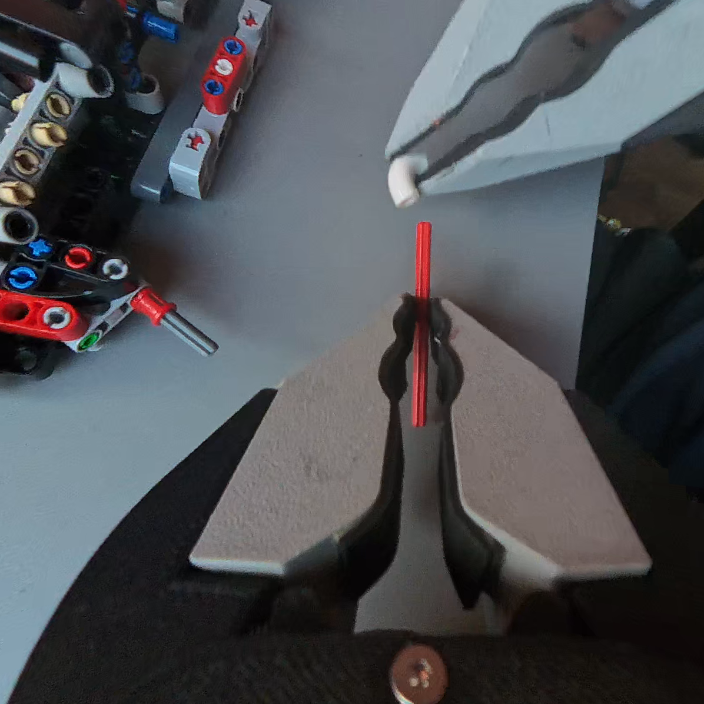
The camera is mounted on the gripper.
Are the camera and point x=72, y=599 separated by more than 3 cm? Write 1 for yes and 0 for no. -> 1
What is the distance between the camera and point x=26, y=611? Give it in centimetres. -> About 12.9 cm.
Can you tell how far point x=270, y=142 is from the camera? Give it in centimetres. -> About 16.8 cm.
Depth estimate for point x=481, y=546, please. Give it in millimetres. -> About 67 mm.
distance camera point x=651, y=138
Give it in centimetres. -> About 12.6 cm.
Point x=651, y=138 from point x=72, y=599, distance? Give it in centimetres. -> About 16.6 cm.
